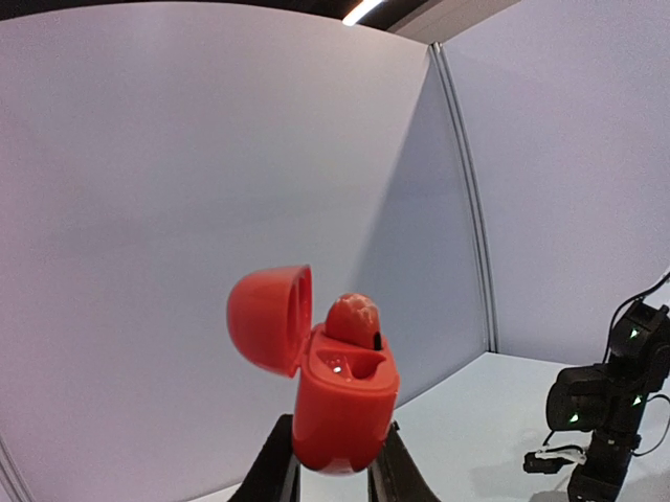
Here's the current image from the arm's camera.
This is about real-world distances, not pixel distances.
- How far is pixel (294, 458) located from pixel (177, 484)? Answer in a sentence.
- I get 63.6 centimetres.
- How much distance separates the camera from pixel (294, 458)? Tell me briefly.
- 7.8 centimetres, roughly.
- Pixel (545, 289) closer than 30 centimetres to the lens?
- Nope.
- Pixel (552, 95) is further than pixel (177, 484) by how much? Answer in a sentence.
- It's 18.8 centimetres farther away.
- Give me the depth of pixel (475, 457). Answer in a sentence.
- I'd estimate 51.4 centimetres.
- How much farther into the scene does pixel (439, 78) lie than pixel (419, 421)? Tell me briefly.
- About 25.2 centimetres further away.
